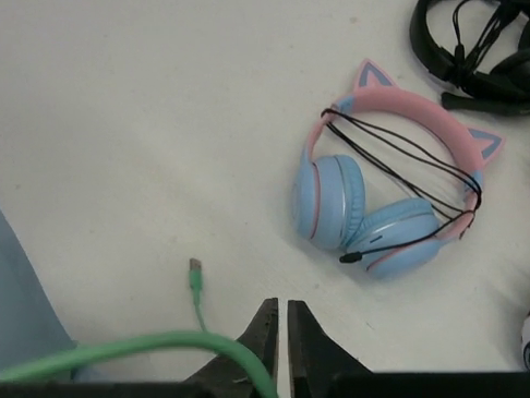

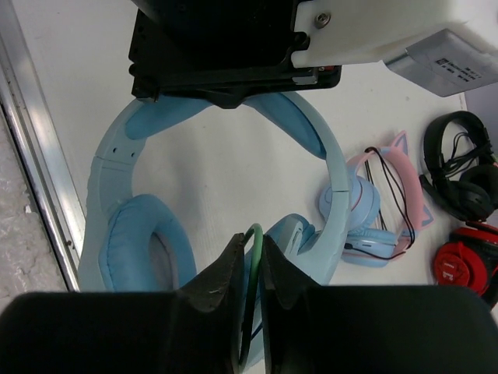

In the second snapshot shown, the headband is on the left.
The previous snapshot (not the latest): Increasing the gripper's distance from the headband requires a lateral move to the left.
